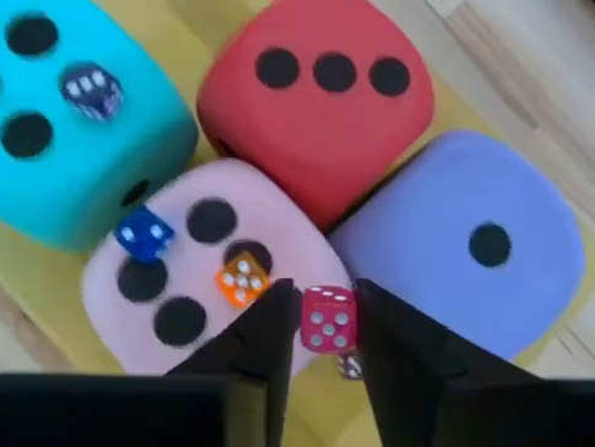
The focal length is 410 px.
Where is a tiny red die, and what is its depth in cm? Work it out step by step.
Location: (325, 319)
Edges: (329, 286), (329, 353)
Span in the image = 353 - 286 = 67 px
Physical span: about 1.6 cm
Distance from the camera = focal length * physical span / span in the image = 410 * 1.6 / 67 = 9.8 cm
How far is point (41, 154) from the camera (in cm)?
13.6
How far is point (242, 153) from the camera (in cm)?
15.8
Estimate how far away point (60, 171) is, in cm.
13.7
